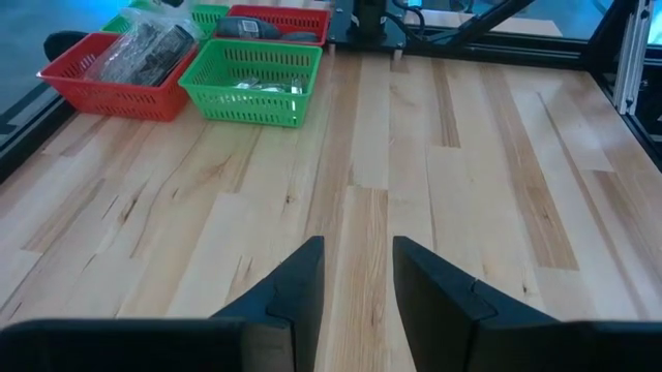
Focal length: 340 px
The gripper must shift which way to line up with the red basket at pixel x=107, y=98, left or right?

left

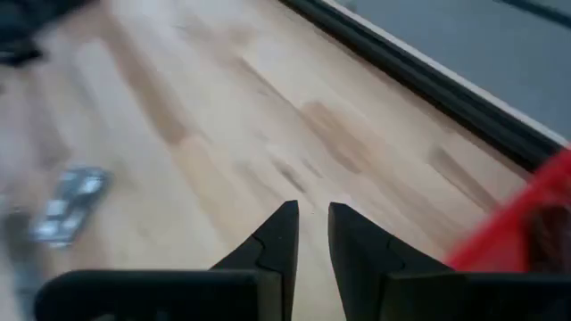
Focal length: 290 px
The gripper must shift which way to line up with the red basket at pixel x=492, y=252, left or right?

right

